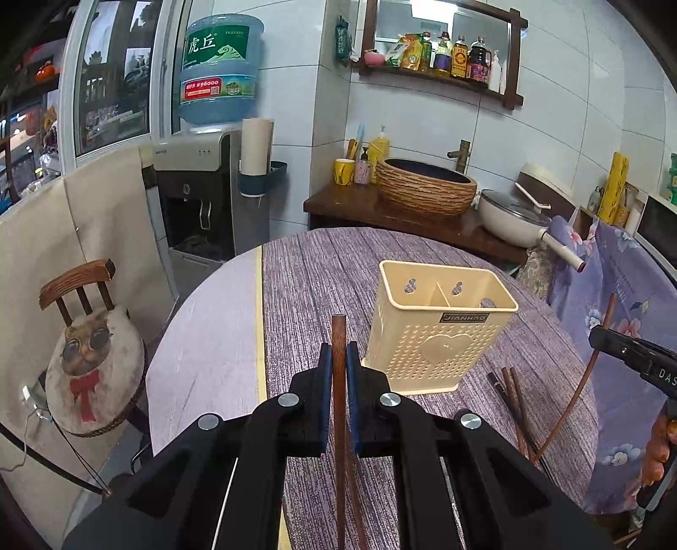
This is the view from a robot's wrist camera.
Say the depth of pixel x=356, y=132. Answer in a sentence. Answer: Pixel x=356, y=132 is at a depth of 41.7in.
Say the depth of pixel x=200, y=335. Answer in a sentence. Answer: Pixel x=200, y=335 is at a depth of 13.5in.
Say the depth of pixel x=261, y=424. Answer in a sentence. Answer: Pixel x=261, y=424 is at a depth of 2.4in.
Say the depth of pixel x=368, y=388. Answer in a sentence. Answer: Pixel x=368, y=388 is at a depth of 3.2in.
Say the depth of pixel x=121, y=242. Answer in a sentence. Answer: Pixel x=121, y=242 is at a depth of 24.4in.
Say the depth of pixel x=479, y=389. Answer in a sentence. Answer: Pixel x=479, y=389 is at a depth of 12.2in.
